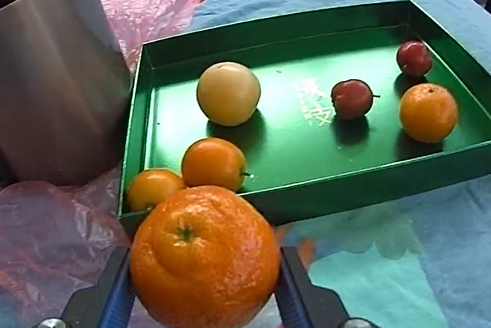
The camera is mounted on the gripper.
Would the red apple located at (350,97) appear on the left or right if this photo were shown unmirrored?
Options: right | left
right
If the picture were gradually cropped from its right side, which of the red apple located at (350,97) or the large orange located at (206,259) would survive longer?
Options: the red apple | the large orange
the large orange
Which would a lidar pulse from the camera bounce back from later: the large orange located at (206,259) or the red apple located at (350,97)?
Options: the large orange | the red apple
the red apple
